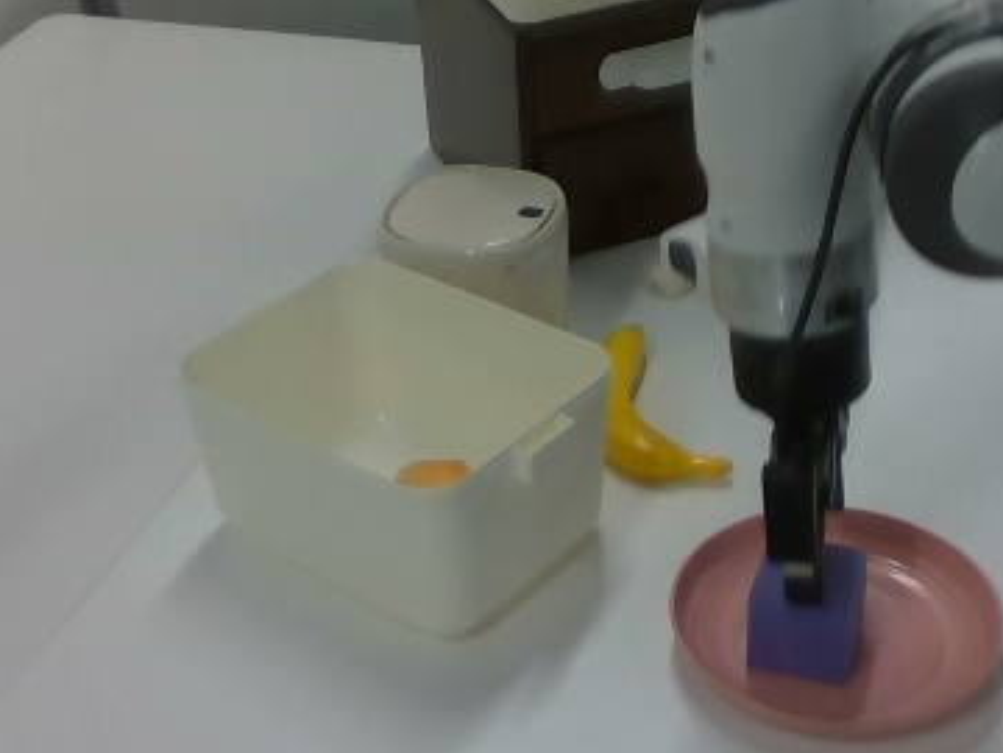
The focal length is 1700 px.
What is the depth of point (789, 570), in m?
0.938
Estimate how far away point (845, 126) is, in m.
0.817
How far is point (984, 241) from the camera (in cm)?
74.7
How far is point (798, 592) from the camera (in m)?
0.947
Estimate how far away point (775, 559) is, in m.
0.914
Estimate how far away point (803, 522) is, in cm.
89.8
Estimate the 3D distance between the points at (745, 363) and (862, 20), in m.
0.192
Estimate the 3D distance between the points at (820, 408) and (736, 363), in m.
0.051
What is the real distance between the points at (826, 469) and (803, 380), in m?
0.062
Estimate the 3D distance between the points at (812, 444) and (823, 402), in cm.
2.5
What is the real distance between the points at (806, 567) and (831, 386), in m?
0.106
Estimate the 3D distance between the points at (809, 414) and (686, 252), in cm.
11.0
